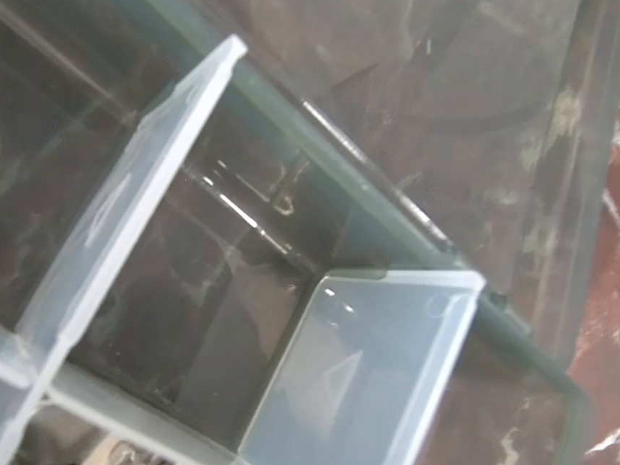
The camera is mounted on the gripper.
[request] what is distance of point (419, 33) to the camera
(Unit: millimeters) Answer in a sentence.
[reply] Measured from the camera, point (419, 33) is 200 mm away.
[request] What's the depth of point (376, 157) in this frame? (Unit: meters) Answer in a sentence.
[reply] The camera is separated from point (376, 157) by 0.184 m.
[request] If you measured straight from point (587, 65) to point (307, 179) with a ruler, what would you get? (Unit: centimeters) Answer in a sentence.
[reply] The segment joining point (587, 65) and point (307, 179) has a length of 18.9 cm.
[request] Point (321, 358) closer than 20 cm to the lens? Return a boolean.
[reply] True
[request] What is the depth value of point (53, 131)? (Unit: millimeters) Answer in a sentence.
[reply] The camera is separated from point (53, 131) by 114 mm.
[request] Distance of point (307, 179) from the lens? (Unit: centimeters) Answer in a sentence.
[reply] The camera is separated from point (307, 179) by 11.9 cm.
